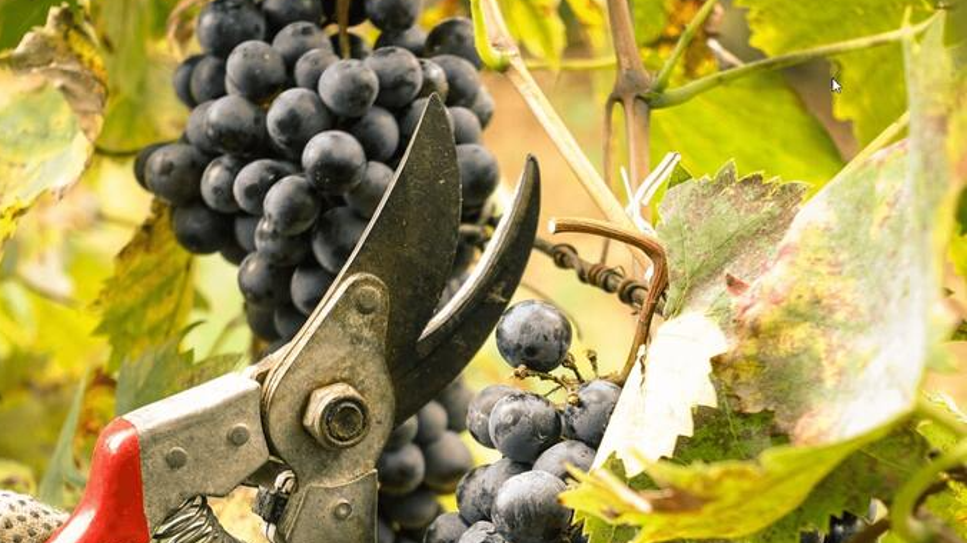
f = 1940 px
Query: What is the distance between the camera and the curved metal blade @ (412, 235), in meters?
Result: The depth is 0.427 meters.
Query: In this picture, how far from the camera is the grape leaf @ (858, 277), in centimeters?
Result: Looks like 35.2 centimeters.
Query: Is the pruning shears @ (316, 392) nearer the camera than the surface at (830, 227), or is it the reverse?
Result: That would be the surface at (830, 227).
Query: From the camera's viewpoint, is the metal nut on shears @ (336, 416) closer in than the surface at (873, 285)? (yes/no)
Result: No.
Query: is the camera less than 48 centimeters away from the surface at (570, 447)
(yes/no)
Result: Yes.
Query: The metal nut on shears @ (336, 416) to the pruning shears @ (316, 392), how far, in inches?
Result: Best guess: 0.3 inches.
